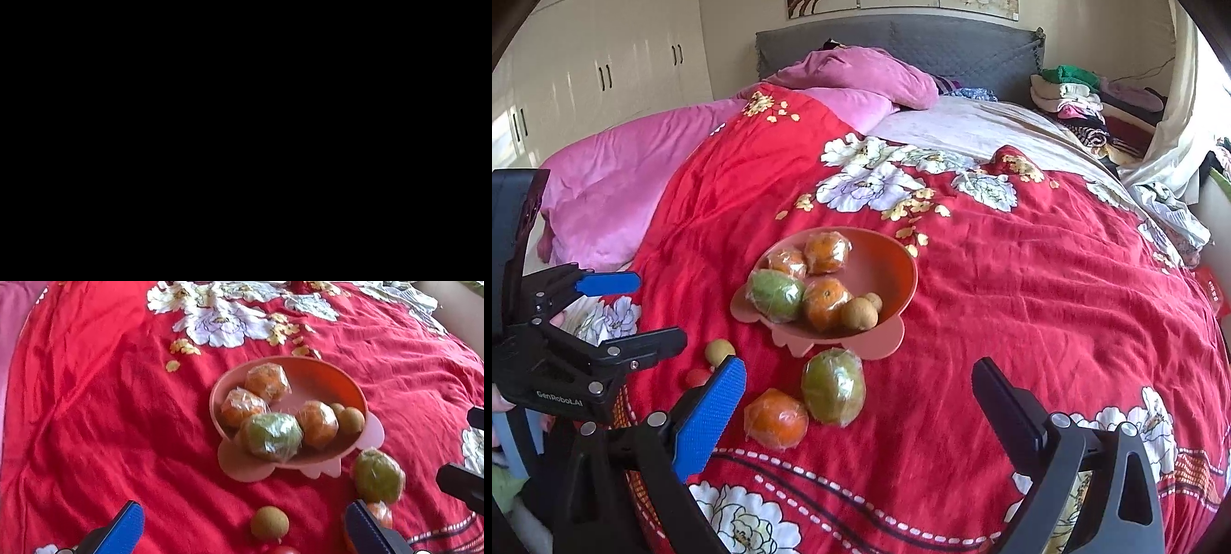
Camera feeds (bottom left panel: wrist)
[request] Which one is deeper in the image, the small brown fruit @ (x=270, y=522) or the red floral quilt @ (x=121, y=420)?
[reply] the red floral quilt
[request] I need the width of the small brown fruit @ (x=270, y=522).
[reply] 2.6 centimetres
